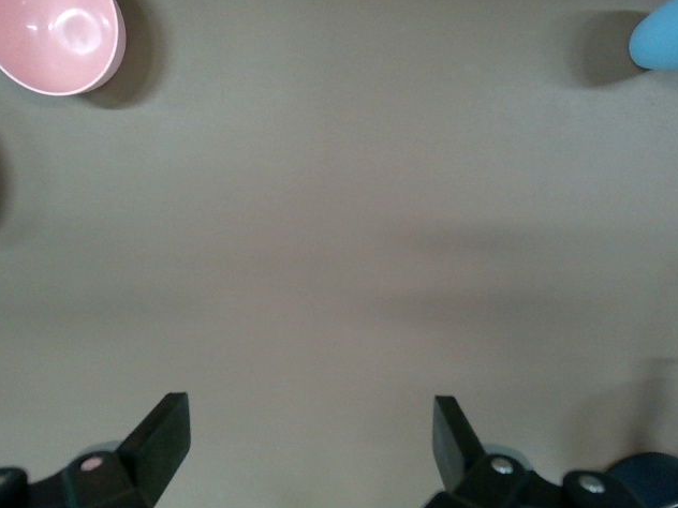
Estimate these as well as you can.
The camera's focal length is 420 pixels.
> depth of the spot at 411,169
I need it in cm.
around 48.5 centimetres
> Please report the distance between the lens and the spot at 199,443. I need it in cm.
around 57.8 centimetres
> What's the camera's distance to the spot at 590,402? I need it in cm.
around 56.2 centimetres
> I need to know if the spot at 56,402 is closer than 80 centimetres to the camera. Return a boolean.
true
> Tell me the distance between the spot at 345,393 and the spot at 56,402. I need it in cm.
around 39.5 centimetres
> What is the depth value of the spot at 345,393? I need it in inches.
around 22.0 inches
